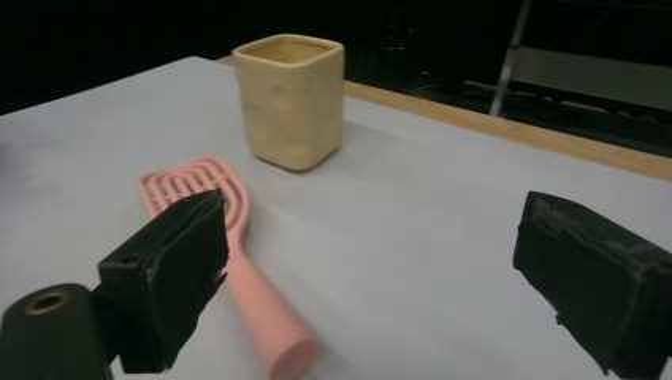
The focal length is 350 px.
(1) If detections are sorted by top-left-origin y in descending order, which comes first, the cup or the pink hairbrush?
Solution: the pink hairbrush
(2) In top-left-origin pixel coordinates, is the y of the cup minus the y of the pink hairbrush negative or positive?
Solution: negative
